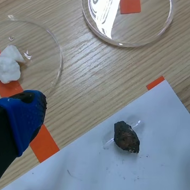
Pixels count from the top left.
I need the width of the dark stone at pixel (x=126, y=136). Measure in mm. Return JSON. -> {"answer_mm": 19}
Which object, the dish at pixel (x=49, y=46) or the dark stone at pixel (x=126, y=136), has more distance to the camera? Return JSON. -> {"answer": "dish"}
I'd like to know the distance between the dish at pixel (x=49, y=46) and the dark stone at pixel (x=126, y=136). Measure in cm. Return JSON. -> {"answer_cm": 11.3}
